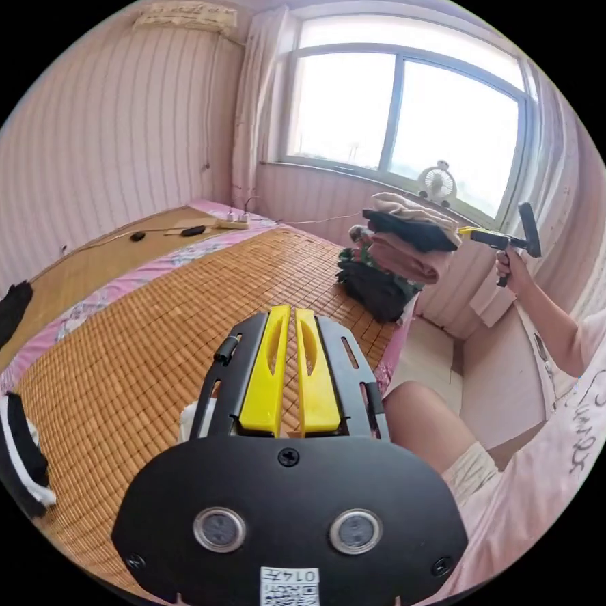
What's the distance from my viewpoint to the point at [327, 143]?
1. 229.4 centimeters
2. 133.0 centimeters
2. 133.0 centimeters
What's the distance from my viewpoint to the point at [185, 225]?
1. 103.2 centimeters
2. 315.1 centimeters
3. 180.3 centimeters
1. 103.2 centimeters
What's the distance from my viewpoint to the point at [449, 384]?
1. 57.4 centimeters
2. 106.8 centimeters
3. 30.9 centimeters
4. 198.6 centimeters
2. 106.8 centimeters
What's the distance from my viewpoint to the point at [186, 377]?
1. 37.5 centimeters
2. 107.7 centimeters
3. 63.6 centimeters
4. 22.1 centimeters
1. 37.5 centimeters
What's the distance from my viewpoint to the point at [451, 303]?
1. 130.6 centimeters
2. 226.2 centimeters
1. 130.6 centimeters
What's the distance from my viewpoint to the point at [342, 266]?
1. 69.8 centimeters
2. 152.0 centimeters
1. 69.8 centimeters
